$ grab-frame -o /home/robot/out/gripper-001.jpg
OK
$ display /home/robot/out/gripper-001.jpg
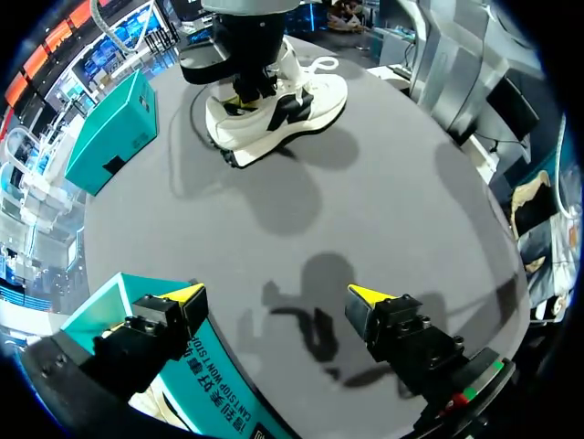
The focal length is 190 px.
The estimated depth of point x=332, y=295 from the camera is twenty-four centimetres.
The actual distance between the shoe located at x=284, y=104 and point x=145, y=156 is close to thirty-eight centimetres.
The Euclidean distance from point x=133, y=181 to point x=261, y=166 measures thirty-three centimetres.
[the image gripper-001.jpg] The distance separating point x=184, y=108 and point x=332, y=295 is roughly fifty-seven centimetres.
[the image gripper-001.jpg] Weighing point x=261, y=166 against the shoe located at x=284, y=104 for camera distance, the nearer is the shoe located at x=284, y=104.
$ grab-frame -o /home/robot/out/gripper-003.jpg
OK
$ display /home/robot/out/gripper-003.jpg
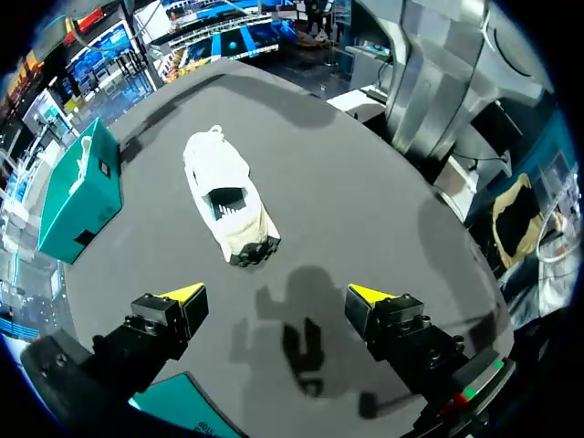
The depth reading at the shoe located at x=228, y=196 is twenty-nine centimetres.
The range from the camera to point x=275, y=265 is twenty-nine centimetres.
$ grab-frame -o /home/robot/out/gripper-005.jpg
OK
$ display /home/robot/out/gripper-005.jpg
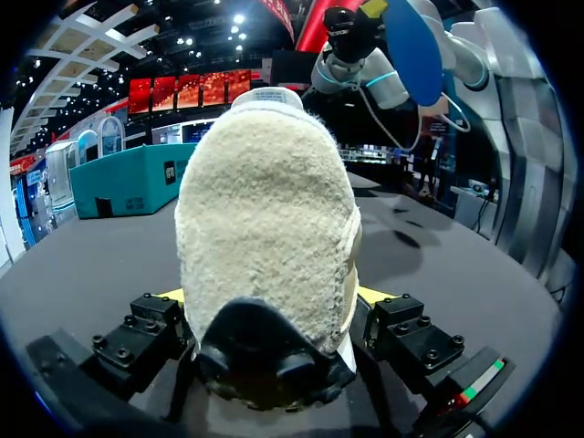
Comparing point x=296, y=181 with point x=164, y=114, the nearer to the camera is point x=296, y=181.
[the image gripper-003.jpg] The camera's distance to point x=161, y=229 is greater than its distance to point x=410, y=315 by twenty-six centimetres.
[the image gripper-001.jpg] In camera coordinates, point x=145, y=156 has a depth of thirty-eight centimetres.
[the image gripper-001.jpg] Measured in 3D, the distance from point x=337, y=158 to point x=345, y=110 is fourteen centimetres.
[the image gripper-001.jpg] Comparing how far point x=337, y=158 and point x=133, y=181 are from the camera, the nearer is point x=337, y=158.
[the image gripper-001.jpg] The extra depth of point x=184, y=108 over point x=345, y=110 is eight centimetres.
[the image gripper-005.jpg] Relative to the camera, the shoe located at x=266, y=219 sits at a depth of five centimetres.
